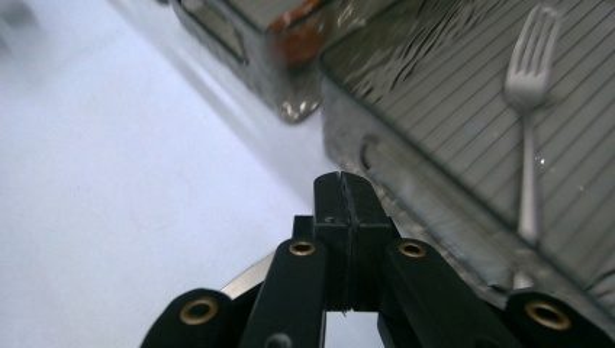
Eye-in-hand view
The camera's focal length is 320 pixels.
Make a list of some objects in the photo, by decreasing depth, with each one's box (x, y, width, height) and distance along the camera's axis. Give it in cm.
clear plastic tray: [321, 0, 294, 336]; 20.6 cm
silver fork: [505, 4, 56, 241]; 20.5 cm
orange object: [268, 0, 63, 67]; 15.2 cm
clear plastic tray: [171, 0, 221, 123]; 14.8 cm

